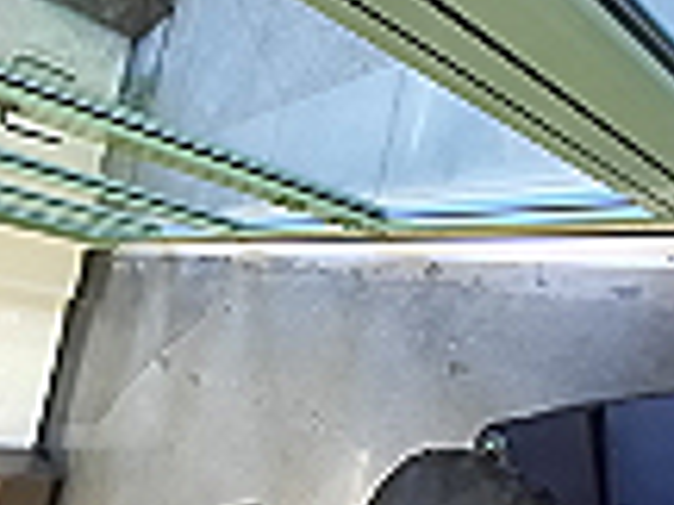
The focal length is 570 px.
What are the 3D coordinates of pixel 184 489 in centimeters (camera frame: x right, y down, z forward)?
(-64.8, 101.1, 240.0)

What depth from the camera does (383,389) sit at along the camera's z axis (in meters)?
1.596

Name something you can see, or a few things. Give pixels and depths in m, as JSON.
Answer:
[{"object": "indoor floor", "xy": [258, 364], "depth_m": 2.162}]

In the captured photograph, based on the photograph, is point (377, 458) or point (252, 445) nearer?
point (377, 458)

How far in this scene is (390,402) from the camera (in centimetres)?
156.5

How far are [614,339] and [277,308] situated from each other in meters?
1.304

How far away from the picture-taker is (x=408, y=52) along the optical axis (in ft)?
2.024

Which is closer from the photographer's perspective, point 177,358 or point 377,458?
point 377,458

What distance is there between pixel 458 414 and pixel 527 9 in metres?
1.052

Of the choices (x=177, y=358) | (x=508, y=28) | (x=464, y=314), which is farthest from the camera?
(x=177, y=358)

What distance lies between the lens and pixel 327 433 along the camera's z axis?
1.749m

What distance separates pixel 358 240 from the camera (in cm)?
181.8

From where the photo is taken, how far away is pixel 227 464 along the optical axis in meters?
2.176

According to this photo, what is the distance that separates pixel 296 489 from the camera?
180.3 centimetres

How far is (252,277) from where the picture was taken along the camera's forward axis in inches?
93.16

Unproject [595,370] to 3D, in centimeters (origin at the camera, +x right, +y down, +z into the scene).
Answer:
(52.6, 24.1, 111.9)

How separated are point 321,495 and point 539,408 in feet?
2.667

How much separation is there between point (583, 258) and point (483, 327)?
0.971 ft
